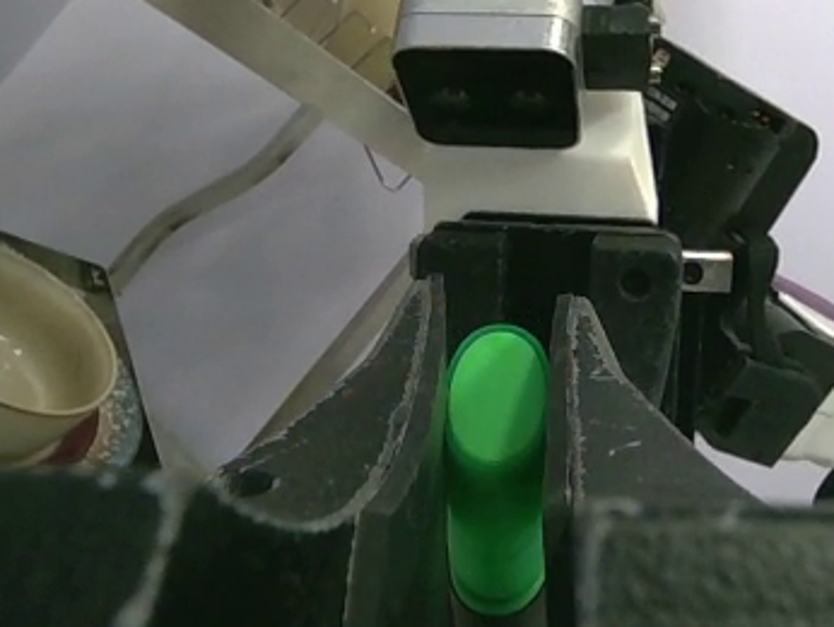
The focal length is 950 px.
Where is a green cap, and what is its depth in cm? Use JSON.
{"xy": [495, 435], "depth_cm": 12.0}
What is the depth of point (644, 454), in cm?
8.5
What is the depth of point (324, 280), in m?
0.854
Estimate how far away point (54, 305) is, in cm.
63.0
